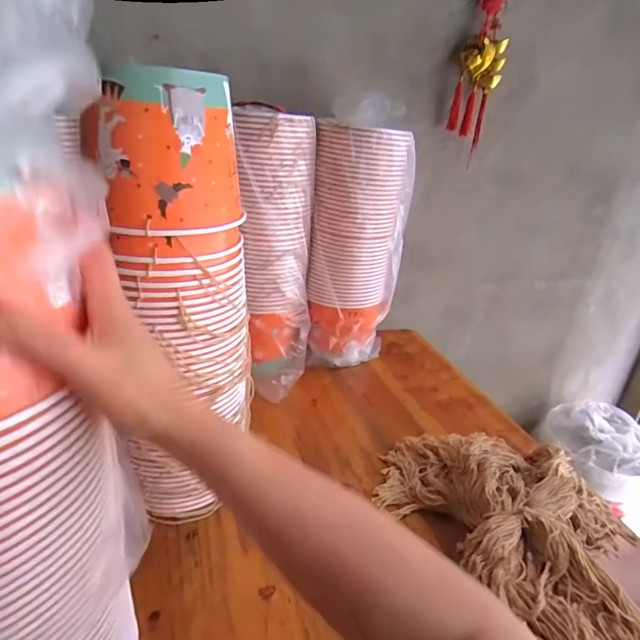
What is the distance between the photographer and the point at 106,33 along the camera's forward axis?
26.37 inches

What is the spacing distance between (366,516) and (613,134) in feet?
4.282

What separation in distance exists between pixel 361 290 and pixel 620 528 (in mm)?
513

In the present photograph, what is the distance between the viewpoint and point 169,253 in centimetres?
41.3

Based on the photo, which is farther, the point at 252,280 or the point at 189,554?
the point at 252,280

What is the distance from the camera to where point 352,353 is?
85.6 centimetres

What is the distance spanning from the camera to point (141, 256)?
16.08 inches

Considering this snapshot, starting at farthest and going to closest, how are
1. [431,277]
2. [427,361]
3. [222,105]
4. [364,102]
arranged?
[431,277] → [427,361] → [364,102] → [222,105]

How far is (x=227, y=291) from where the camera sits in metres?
0.467

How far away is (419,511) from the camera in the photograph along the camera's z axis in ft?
1.819

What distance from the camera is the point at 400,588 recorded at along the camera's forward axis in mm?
244

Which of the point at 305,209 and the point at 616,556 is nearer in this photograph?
the point at 616,556

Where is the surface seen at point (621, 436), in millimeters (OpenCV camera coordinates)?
(803, 311, 1133)

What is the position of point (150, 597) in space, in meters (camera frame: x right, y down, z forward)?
(-0.166, 0.273, 0.446)

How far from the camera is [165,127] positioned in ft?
1.239

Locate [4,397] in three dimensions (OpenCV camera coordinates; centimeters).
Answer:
(-15.3, 3.7, 22.2)

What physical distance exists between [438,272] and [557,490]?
71.6cm

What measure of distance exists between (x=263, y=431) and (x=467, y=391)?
15.35 inches

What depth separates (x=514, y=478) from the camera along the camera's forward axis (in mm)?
535

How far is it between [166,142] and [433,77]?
0.688 metres

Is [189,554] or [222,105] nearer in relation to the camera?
[222,105]

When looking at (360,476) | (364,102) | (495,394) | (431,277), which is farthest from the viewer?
(495,394)

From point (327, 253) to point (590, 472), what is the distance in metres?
0.941
